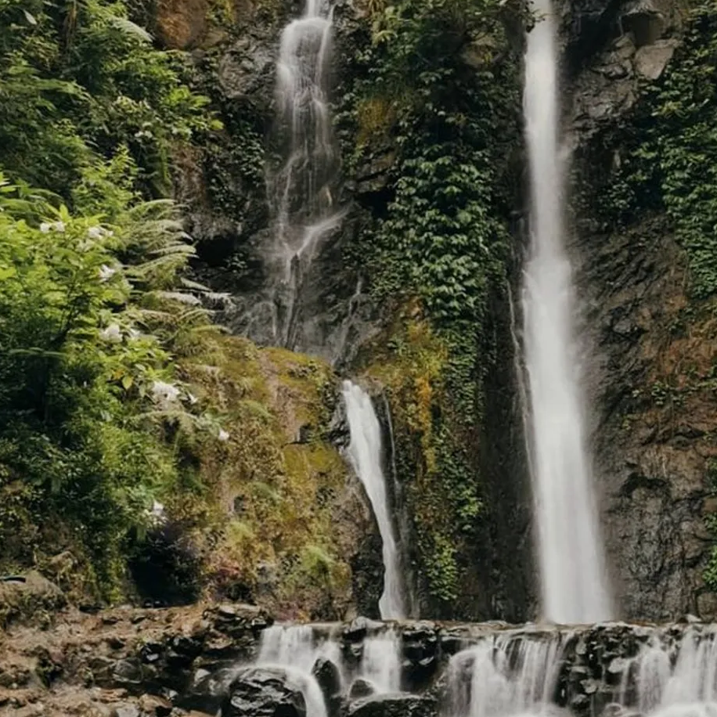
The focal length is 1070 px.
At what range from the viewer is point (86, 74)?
13.8 meters

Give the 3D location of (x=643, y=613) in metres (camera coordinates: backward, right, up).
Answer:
(-14.79, 3.97, -3.56)

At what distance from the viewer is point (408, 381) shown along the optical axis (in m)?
15.0

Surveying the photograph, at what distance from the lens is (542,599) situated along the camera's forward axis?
14.8 meters

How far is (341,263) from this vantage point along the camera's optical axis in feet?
55.6

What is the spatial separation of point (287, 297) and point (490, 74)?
201 inches

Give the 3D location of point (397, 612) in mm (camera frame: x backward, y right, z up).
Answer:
(-12952, 475, -3049)

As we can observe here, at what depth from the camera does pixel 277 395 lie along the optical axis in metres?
13.2

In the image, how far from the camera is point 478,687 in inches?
336

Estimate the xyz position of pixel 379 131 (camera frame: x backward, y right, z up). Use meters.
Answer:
(-17.73, 0.35, 3.77)

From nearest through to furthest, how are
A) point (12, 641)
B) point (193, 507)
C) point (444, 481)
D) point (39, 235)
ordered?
point (12, 641) → point (39, 235) → point (193, 507) → point (444, 481)

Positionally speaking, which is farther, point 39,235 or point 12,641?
point 39,235

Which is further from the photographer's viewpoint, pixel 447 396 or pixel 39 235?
pixel 447 396

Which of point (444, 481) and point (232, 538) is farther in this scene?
point (444, 481)

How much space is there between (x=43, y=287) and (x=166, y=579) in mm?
3286

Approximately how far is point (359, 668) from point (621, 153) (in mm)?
12068

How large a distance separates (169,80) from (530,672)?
387 inches

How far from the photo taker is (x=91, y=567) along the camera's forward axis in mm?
9390

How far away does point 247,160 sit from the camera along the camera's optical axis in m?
17.7

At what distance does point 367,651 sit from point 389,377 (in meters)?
6.71

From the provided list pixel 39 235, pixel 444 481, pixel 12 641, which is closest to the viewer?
pixel 12 641

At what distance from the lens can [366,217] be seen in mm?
17276

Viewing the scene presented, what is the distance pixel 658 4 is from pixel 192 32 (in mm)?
8283
